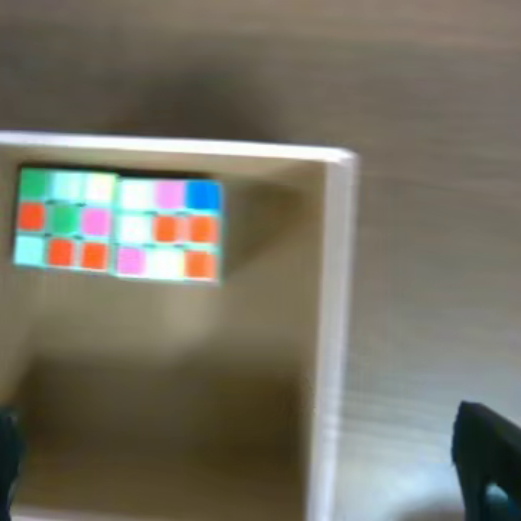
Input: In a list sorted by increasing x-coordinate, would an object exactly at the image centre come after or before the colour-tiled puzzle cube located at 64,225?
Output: after
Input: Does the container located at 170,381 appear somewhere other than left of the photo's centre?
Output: no
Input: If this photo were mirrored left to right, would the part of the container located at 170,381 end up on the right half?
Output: yes
